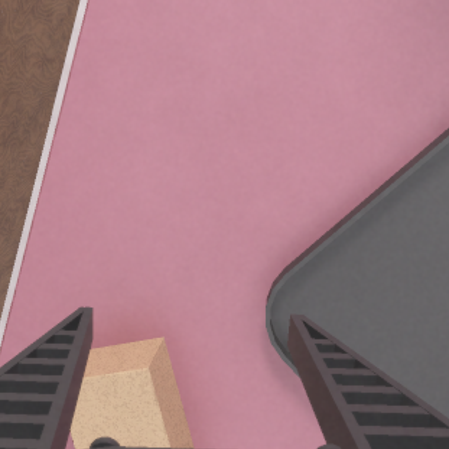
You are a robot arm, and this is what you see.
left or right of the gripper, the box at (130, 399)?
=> Left, I think.
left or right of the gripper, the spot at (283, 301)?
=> Right, I think.
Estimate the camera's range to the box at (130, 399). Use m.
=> 0.245 m or so.
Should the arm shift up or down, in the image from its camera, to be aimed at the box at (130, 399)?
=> Should be down.
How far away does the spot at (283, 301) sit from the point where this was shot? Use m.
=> 0.255 m from the camera.
